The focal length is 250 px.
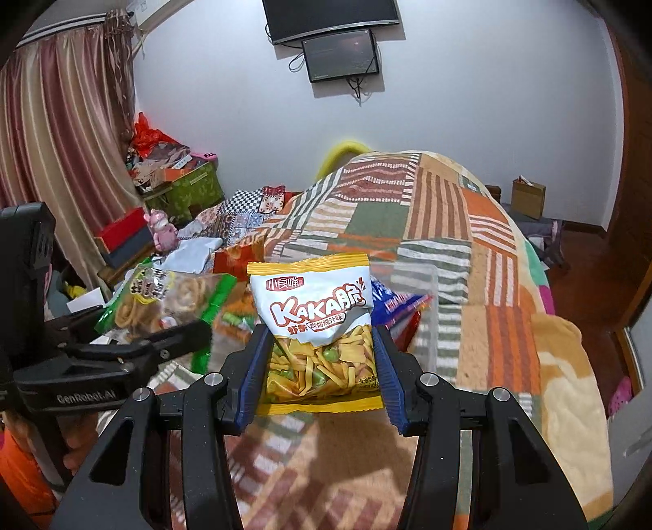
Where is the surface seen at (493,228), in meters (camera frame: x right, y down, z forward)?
(0.324, -0.078, 0.381)

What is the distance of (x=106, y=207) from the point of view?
1257 millimetres

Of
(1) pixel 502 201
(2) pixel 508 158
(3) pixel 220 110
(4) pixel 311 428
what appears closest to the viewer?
(4) pixel 311 428

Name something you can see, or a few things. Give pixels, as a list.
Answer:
- clear plastic box [429,289]

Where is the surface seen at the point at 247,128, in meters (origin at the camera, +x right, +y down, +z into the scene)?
(-0.485, -0.965, 1.464)

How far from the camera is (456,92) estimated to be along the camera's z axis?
0.99 meters

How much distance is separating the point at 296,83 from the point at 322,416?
1.61m

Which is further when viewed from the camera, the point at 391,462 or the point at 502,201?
the point at 502,201

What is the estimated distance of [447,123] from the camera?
3.703ft

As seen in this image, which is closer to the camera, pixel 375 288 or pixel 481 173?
pixel 375 288

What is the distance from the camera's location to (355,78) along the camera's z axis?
3.637 ft

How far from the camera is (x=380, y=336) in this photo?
0.342 feet

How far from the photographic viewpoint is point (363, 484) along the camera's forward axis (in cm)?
14.3

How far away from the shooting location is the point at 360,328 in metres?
0.11

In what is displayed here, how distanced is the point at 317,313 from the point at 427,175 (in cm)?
57.2

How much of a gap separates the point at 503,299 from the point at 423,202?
25.5 cm

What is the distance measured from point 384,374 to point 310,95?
1.58m

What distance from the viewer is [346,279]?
121 millimetres
